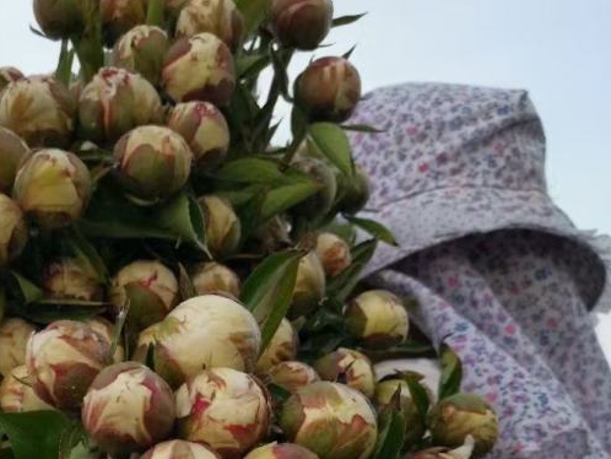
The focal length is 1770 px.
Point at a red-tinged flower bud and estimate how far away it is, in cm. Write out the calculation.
Pixel: (205, 338)
Edge pixels: (155, 351), (258, 325)
Size in pixels = √((258 − 155)² + (351 − 325)²) = 106 px
Real size ≈ 4.4 cm
Distance = focal length × real size ÷ size in pixels = 1770 × 4.4 ÷ 106 = 73.5 cm
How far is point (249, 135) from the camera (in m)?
0.897
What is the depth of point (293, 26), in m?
0.887
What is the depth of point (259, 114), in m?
0.901
